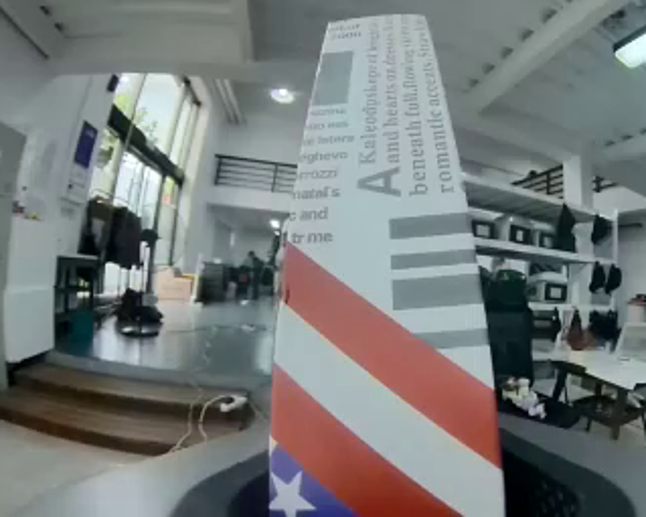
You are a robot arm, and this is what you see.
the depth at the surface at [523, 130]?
2.43 m
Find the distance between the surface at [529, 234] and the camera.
2.01 m
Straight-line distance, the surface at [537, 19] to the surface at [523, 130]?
1.25 m
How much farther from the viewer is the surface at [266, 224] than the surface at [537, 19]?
7.19 m
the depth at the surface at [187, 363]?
2.51 m
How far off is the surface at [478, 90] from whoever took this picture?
2.21 m
